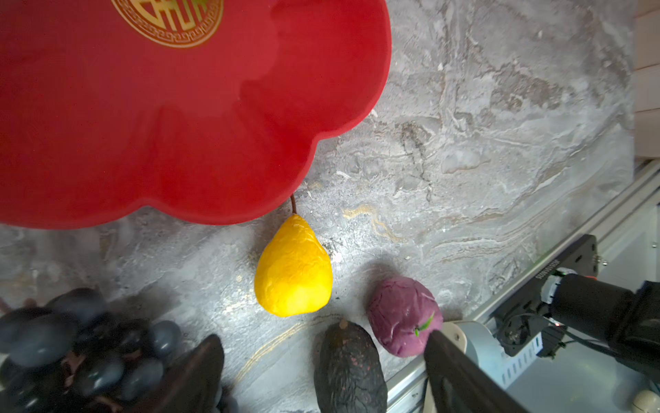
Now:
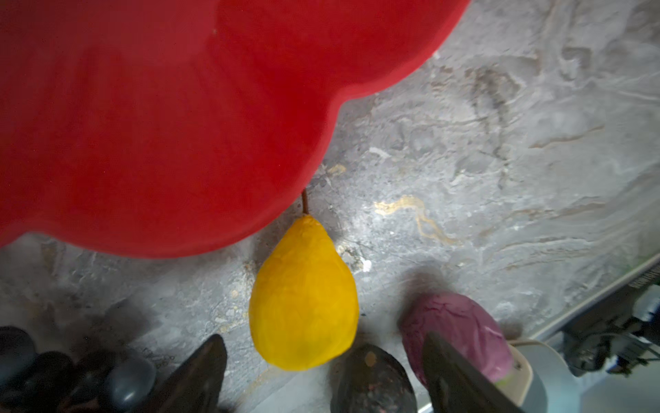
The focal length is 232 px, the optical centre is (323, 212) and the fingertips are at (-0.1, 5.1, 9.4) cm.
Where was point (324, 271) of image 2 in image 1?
[309, 247]
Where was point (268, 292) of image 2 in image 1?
[272, 261]
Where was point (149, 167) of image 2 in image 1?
[201, 174]
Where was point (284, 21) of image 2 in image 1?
[282, 95]
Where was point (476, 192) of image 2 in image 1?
[411, 203]
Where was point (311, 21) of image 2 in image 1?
[299, 95]
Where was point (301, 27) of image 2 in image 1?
[294, 98]
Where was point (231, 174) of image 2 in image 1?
[252, 180]
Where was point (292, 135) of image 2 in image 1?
[290, 158]
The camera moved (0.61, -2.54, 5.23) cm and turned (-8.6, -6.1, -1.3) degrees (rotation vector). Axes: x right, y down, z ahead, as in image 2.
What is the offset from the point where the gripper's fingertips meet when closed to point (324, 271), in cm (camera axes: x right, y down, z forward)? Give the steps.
Match in image 1: (309, 247)
Lens distortion: small
Corrected for the turn = (309, 247) rotated by (8.6, 6.1, 1.3) degrees = (333, 212)
Disparity in y = 212 - 271 = -59 px
Pixels from centre = 212 - 212 = 0 px
Depth = (focal length × move down - pixels from centre × move ahead) / disparity = (232 × (-2.54) - 0 × 5.23) / (-59) = (-589.28 - 0) / (-59) = -589.28 / (-59) = 10.0 cm
Right of the camera = (x - centre x) × depth / focal length = (324 - 323) × 10.0 / 232 = 0.0 cm
Down from the camera = (y - centre y) × depth / focal length = (271 - 212) × 10.0 / 232 = 2.5 cm
Offset = (right, down, depth) - fingertips = (0.0, 2.5, 10.0) - (-0.1, 5.1, 9.4) = (0.1, -2.6, 0.6) cm
Between the fingers? no
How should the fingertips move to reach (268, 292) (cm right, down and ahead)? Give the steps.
Match in image 1: (272, 261)
Lens distortion: small
Corrected for the turn = (272, 261) rotated by (8.6, 6.1, 1.3) degrees = (298, 224)
Disparity in y = 224 - 292 = -68 px
Pixels from centre = 224 - 212 = 12 px
Depth = (focal length × move down - pixels from centre × move ahead) / disparity = (232 × (-2.54) - 12 × 5.23) / (-68) = (-589.28 - 62.76) / (-68) = -652.04 / (-68) = 9.6 cm
Right of the camera ≈ -2.3 cm
Down from the camera ≈ 3.1 cm
Offset = (right, down, depth) - fingertips = (-2.3, 3.1, 9.6) - (-0.1, 5.1, 9.4) = (-2.2, -2.0, 0.2) cm
Between the fingers? maybe
